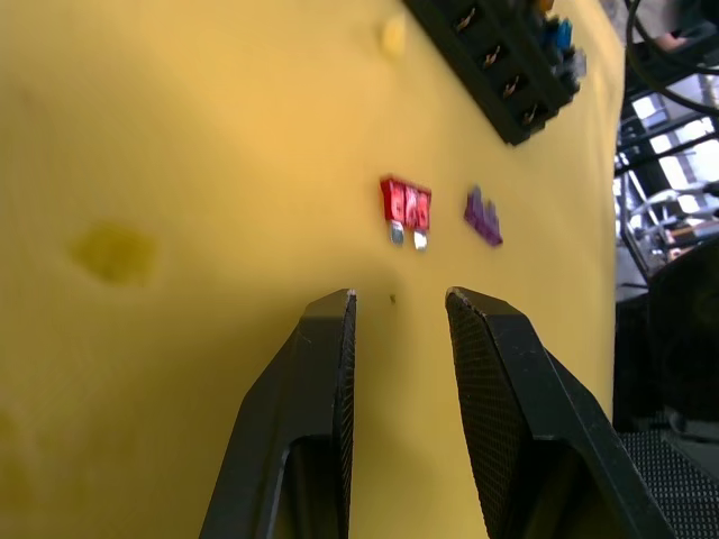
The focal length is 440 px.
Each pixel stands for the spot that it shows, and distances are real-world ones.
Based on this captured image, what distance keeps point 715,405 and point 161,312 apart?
286mm

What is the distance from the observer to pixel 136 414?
7.1cm

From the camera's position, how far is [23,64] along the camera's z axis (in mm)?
75

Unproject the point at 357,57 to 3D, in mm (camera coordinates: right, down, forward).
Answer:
(0, -66, 139)

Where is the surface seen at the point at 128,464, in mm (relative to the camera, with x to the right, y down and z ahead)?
(-36, 31, 69)

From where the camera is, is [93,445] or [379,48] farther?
[379,48]

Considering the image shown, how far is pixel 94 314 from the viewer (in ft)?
0.234

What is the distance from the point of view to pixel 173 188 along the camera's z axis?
0.284 feet

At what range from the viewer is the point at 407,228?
0.420 ft

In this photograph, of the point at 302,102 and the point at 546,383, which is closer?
the point at 546,383

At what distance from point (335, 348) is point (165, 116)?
0.060 metres

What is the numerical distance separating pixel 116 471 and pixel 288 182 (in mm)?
67

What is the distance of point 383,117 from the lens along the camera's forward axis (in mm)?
138

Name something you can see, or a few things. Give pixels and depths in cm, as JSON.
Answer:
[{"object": "red fuse", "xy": [404, 207], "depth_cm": 12.6}, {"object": "purple fuse", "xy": [483, 217], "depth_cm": 15.6}]

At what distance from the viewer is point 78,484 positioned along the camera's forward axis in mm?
64

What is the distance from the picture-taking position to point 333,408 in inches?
2.36

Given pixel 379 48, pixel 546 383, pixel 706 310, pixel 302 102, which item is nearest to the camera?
pixel 546 383
